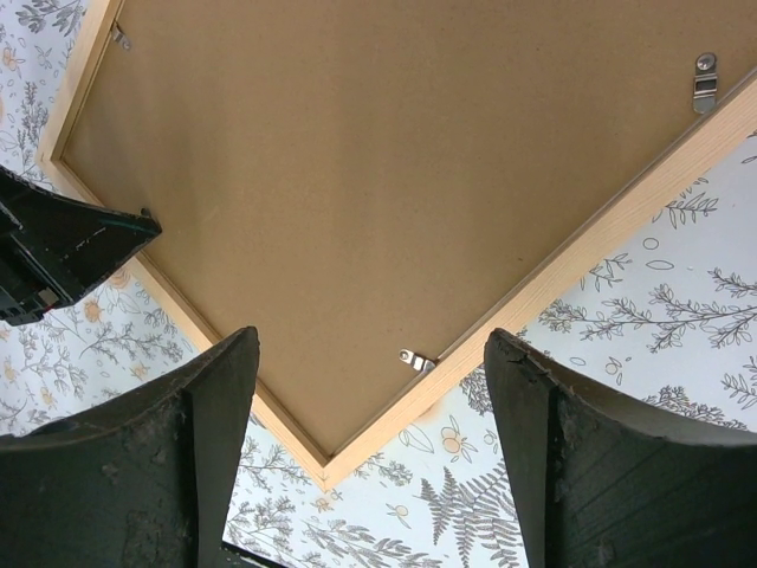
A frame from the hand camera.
Horizontally, the metal clip at (705, 76) is offset from the gripper to the right.
